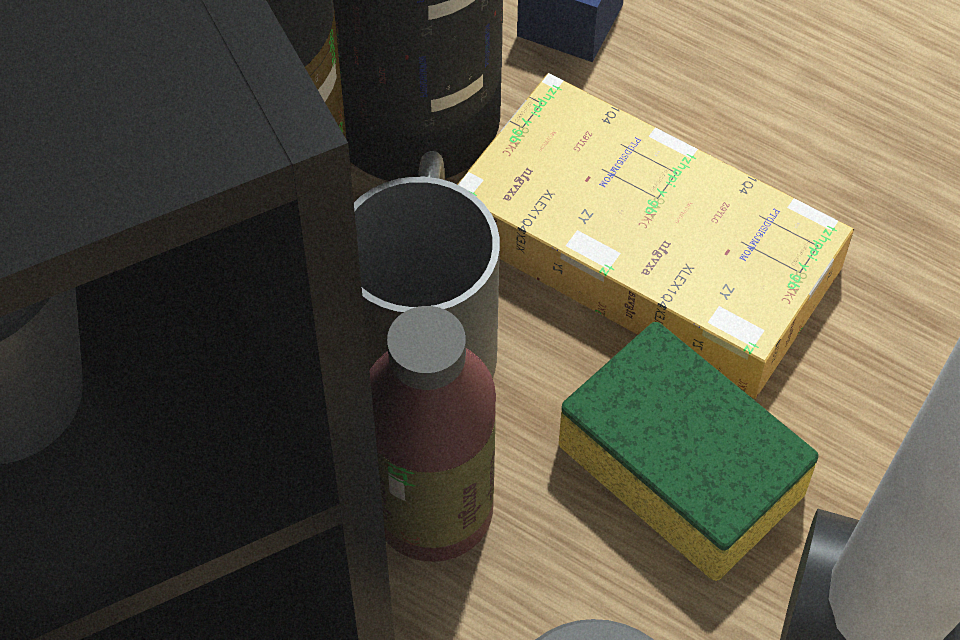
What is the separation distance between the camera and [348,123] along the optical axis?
0.91 m

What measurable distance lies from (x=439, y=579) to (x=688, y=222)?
206 millimetres

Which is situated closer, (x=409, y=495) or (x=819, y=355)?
(x=409, y=495)

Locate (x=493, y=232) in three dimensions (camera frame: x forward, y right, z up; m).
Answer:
(0.799, 0.006, 0.038)

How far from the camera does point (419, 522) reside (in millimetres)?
789

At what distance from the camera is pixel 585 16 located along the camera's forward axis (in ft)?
3.09

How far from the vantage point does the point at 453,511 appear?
78.3cm

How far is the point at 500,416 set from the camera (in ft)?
2.82

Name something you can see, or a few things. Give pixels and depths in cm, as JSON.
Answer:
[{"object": "bottle", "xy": [433, 437], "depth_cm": 73.1}, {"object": "sponge", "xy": [686, 449], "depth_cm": 80.8}]

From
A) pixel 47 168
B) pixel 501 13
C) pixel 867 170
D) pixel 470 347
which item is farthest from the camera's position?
pixel 867 170

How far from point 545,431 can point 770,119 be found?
21.6 cm

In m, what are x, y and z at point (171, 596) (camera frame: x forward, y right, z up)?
(0.609, -0.101, -0.090)

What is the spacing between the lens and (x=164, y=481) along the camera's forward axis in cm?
61.6

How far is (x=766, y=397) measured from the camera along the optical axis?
866 mm

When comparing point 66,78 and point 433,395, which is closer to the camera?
point 66,78

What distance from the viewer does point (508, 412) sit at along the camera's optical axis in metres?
0.86

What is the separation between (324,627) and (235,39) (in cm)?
37.8

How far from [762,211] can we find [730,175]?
0.03m
